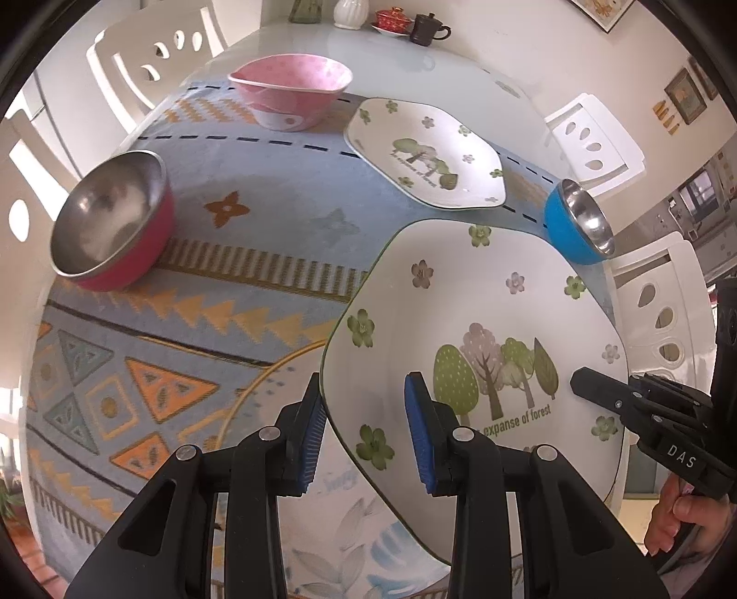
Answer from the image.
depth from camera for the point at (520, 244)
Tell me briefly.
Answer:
Roughly 16.5 cm.
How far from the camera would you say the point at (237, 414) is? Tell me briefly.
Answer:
16.1 cm from the camera.
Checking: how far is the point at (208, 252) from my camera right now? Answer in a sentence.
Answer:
That's 20.2 cm.
